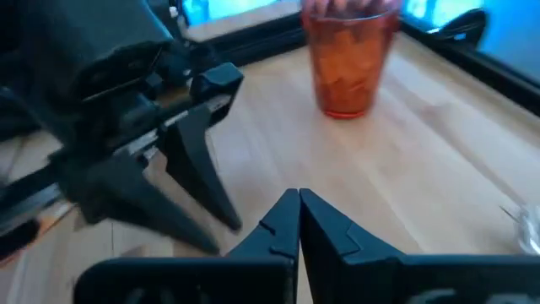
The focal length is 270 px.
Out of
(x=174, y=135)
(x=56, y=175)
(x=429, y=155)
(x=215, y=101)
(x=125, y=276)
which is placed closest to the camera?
(x=125, y=276)

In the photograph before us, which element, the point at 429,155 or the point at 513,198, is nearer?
the point at 513,198

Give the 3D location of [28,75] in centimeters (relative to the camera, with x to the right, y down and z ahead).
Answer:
(-12.3, -3.9, 13.4)

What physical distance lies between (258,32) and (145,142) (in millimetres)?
318

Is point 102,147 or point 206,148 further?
point 206,148

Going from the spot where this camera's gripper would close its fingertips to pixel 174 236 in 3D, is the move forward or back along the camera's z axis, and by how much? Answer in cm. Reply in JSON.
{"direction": "forward", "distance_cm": 3.7}

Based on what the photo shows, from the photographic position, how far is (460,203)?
218mm

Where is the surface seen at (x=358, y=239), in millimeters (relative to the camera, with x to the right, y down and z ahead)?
(20, 21, 65)

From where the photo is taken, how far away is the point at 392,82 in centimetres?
32.9

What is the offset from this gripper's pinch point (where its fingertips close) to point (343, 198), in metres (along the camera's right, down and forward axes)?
(0.048, 0.020, 0.126)

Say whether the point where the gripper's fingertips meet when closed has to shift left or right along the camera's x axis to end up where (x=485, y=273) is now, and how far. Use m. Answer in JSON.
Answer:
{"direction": "right", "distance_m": 0.016}

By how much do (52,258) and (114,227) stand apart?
0.174 ft

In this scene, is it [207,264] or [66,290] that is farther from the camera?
[66,290]

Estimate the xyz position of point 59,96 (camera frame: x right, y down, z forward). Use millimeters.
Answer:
(-104, -27, 131)

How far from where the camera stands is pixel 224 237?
22.6 centimetres

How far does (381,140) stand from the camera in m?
0.272

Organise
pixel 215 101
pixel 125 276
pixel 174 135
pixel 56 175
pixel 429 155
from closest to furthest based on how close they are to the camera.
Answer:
1. pixel 125 276
2. pixel 56 175
3. pixel 174 135
4. pixel 215 101
5. pixel 429 155

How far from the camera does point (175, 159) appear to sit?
0.554 ft

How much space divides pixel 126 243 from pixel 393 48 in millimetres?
394

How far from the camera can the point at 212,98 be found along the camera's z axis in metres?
0.194

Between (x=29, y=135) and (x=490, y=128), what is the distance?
0.538 meters

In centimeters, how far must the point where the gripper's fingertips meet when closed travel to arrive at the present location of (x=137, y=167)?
9.2

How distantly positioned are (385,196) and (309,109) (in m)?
0.133

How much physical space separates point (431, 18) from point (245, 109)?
11.45 inches

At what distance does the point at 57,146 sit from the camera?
33.3cm

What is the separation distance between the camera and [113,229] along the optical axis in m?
0.244

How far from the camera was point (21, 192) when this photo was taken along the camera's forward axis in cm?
12.9
